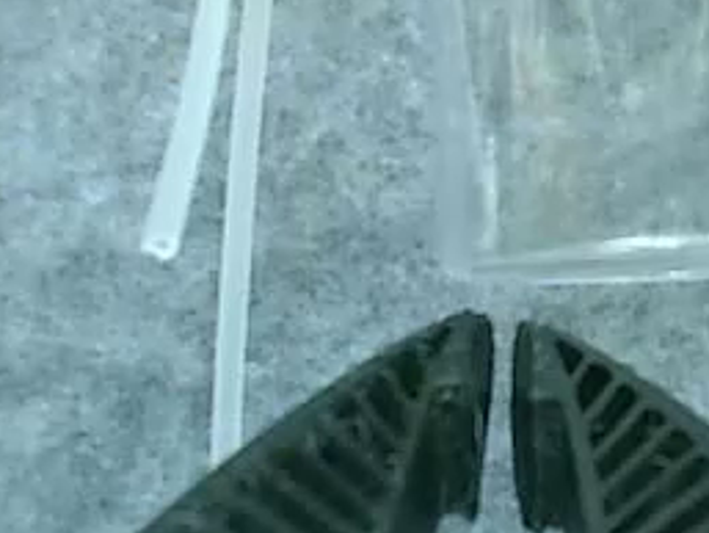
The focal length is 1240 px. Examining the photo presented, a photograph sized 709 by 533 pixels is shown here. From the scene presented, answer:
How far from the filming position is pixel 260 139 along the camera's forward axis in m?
0.145

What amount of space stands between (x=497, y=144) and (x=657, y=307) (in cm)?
2.6

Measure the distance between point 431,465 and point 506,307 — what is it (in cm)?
3.2

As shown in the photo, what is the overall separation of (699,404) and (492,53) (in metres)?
0.045

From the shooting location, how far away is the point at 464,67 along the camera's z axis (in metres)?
0.140

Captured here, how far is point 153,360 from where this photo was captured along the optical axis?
146mm

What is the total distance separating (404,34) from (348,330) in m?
0.034

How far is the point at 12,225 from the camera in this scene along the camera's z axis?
0.492 feet

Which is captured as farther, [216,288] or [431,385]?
[216,288]

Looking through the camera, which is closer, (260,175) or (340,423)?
(340,423)

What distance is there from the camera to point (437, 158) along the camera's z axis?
141 mm

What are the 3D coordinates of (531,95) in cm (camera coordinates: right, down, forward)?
(1.9, -1.9, 13.9)

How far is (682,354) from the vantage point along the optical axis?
134mm

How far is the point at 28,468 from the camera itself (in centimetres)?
14.8

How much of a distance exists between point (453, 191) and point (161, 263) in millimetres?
33

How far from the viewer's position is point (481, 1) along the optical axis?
140mm

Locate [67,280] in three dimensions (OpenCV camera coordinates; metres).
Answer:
(-0.031, 0.001, 0.148)

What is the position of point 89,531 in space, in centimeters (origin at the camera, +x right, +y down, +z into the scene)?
(-2.8, 2.8, 14.7)

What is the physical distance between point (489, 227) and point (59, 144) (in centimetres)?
5.0

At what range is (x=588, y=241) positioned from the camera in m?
0.137
